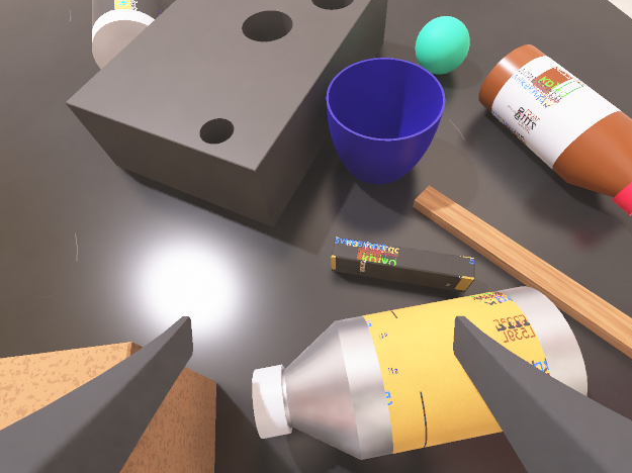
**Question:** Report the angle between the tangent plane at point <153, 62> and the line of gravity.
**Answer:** 90 deg

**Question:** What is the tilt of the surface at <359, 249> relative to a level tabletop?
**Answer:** 0 deg

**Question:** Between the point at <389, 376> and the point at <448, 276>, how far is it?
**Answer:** 8.3cm

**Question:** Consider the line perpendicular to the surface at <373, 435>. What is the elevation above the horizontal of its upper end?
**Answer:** 43 deg

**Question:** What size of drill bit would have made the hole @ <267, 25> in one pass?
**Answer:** 3.6cm

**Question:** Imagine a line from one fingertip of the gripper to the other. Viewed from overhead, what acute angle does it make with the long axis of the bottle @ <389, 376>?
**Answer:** 10 deg

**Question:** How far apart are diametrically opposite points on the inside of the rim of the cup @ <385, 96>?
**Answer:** 7.0cm

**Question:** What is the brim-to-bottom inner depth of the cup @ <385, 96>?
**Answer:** 5.6cm

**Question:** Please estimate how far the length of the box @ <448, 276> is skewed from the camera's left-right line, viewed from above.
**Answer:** 12 deg

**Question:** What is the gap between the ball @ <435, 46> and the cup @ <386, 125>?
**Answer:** 5.8cm

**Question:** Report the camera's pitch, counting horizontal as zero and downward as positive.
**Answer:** 62 deg

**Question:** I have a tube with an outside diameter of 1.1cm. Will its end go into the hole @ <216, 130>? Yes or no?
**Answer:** Yes

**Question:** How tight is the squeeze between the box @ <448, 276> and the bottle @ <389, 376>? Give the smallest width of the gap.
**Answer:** 1.3cm

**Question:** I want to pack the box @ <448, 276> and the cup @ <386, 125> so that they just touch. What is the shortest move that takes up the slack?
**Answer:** 4.9cm

